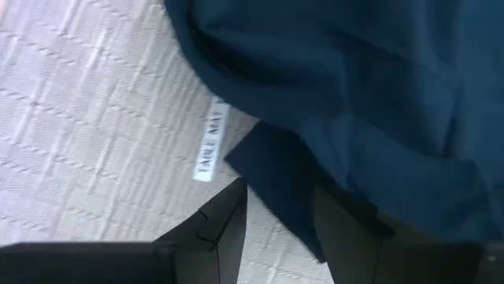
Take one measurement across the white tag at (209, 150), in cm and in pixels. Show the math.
True span ≈ 4.6 cm
Edges: (202, 181), (221, 100)
Span in pixels = √((221 - 202)² + (181 - 100)²) = 83 px
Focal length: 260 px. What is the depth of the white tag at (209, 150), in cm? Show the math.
Depth = focal length · true span / span in pixels = 260 · 4.6 / 83 = 14.4 cm
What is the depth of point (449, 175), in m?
0.161
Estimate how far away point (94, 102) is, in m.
0.126
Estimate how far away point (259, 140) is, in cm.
14.2
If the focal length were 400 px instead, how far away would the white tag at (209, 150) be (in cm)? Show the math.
Depth = focal length · true span / span in pixels = 400 · 4.6 / 83 = 22.2 cm
